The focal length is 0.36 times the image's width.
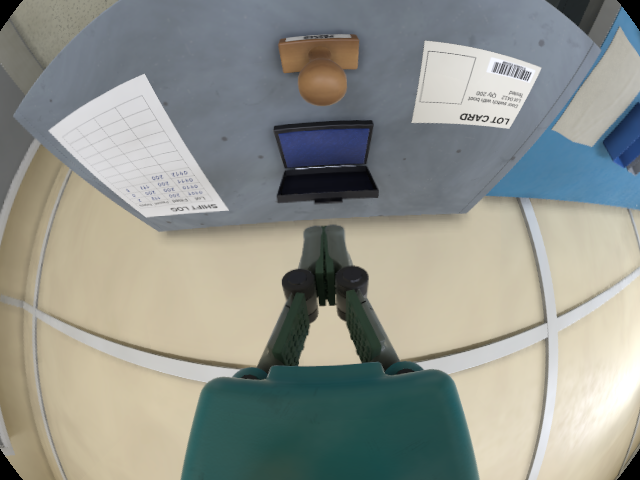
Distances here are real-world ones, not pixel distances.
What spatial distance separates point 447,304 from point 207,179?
500 millimetres

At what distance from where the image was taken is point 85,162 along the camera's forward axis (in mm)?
210

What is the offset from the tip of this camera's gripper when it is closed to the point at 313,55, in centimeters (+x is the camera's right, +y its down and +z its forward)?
(-0.8, -14.3, -0.6)

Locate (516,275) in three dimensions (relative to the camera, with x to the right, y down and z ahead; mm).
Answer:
(486, 88, 419)

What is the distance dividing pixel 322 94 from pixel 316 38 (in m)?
0.065

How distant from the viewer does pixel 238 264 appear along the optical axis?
46.7 centimetres

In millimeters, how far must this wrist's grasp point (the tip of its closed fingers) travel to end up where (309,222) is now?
359

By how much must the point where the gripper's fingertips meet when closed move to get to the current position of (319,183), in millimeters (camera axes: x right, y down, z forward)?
(-4, -77, 138)

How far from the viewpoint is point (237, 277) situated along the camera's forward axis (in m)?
0.457

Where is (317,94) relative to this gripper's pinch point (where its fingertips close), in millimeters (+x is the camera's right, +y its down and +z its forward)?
(-5, -96, -17)

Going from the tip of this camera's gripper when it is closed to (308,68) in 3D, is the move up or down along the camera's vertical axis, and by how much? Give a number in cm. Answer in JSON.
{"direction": "up", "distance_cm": 11.1}

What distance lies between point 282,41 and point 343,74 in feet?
0.221

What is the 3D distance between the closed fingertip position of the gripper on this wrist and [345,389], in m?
0.093

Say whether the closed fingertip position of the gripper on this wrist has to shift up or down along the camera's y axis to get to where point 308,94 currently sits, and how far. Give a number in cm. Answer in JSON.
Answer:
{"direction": "up", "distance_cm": 9.6}

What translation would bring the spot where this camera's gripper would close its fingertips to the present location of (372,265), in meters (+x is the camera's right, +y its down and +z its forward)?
(0.102, 0.043, 0.316)

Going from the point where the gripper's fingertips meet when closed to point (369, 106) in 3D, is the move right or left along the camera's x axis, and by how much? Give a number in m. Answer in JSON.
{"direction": "right", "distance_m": 0.049}

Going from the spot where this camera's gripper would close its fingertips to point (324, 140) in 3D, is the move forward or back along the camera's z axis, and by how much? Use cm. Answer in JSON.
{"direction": "forward", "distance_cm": 10.8}

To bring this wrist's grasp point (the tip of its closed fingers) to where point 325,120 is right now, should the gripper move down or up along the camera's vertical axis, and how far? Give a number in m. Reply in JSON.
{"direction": "up", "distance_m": 0.139}

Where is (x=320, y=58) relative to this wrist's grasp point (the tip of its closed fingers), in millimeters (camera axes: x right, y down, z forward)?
(-3, -125, -21)

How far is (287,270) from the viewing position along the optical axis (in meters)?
0.458
